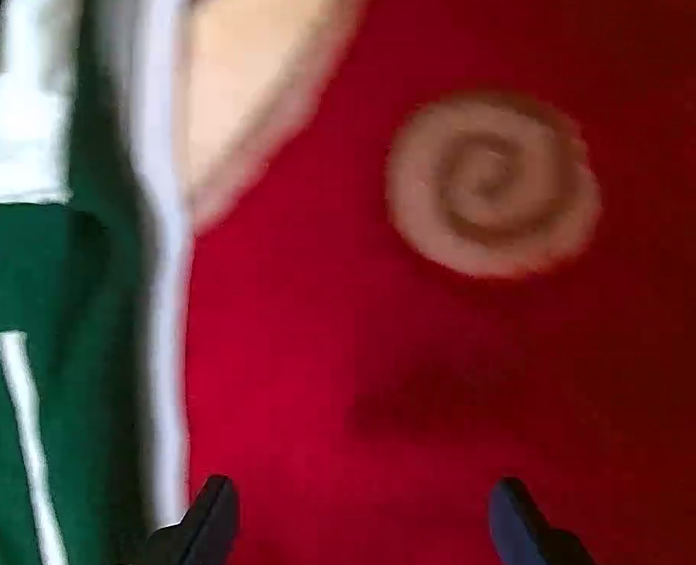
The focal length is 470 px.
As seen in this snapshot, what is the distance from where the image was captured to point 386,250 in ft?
0.478

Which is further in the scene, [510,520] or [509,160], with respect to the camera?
[509,160]

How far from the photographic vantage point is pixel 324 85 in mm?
148

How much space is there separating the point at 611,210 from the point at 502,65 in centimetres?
5.5

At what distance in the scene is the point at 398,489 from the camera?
0.478ft

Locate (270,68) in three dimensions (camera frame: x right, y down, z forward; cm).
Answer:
(-2.8, -7.6, 15.2)

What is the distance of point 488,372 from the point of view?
135 millimetres

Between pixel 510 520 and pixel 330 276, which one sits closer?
pixel 510 520

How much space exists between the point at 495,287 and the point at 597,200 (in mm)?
41

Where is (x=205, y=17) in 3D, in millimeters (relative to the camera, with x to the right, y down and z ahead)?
(-56, -107, 158)

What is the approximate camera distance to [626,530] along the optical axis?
117 millimetres

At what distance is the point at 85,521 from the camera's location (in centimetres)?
19.3

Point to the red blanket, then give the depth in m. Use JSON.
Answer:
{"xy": [443, 417], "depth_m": 0.140}

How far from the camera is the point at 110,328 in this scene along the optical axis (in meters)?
0.183

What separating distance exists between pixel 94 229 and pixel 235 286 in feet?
0.248

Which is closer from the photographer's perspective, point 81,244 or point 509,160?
point 509,160

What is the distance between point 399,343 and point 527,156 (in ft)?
0.229

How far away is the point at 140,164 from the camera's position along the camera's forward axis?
0.171 metres
